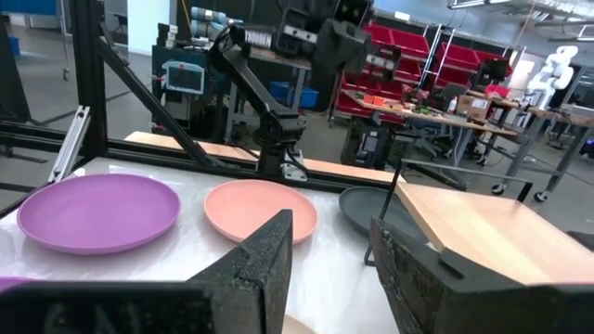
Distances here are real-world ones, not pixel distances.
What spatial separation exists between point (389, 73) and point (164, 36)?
2516mm

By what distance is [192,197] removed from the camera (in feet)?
1.764

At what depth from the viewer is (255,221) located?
0.509 meters

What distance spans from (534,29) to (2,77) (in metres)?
6.101

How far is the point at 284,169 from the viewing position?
662 millimetres

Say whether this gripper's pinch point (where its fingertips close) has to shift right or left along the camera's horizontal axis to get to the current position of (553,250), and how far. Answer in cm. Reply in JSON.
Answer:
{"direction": "right", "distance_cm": 26.4}

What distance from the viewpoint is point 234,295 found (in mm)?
46

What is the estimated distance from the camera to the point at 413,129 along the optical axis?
316.4 centimetres

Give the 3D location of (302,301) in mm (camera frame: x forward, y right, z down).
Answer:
(376, 4, 167)

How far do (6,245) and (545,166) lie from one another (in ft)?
13.123

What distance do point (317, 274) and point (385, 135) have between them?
8.555 feet

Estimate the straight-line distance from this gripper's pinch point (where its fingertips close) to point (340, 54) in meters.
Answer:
0.340

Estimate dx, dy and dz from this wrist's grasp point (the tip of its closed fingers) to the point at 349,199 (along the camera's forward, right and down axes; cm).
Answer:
(50.0, 9.2, 4.4)

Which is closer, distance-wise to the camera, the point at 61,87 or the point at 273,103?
the point at 273,103

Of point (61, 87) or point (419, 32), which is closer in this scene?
point (61, 87)

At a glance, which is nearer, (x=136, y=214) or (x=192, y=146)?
(x=136, y=214)

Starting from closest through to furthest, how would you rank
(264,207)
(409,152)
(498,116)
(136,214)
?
(136,214) < (264,207) < (409,152) < (498,116)

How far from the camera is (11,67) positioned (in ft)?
7.432

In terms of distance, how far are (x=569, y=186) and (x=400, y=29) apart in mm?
2935

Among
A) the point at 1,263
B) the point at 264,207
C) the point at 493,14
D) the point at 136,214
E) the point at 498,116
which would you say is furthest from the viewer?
the point at 493,14

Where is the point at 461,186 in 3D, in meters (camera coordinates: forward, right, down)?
(3.122, 1.703, 0.189)

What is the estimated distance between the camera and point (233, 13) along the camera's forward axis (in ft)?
11.385

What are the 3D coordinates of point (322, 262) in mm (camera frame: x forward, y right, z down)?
(450, 36, 140)

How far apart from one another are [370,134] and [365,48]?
8.208 feet

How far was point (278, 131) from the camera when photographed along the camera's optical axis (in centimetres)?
60.1

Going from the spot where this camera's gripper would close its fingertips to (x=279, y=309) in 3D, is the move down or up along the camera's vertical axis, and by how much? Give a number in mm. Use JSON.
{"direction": "down", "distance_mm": 19}

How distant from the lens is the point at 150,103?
571 millimetres
